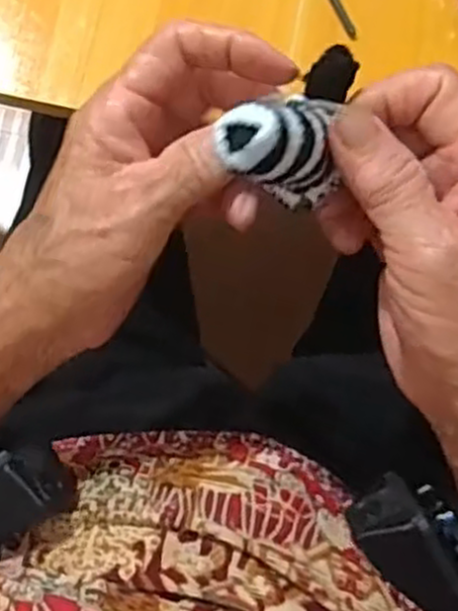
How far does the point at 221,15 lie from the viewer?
0.409 meters

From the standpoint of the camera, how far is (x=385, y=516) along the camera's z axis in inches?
12.20

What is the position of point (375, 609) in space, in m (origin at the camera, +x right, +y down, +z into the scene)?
(0.053, 0.112, 0.308)

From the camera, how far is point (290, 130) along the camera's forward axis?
0.238 metres

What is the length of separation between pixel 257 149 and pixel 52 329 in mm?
103

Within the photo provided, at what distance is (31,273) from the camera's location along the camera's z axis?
0.263 meters

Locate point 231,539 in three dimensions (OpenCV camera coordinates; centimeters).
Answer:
(0.0, 8.7, 30.1)

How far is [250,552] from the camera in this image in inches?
11.79

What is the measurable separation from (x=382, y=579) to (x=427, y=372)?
0.317 feet

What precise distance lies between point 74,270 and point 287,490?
0.136m

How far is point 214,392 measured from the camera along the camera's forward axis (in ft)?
1.462

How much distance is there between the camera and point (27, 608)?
0.254 m

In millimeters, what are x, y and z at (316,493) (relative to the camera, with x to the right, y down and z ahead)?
(35, 79, 343)

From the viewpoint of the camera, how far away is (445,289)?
0.825ft

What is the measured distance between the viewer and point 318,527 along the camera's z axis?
1.062ft
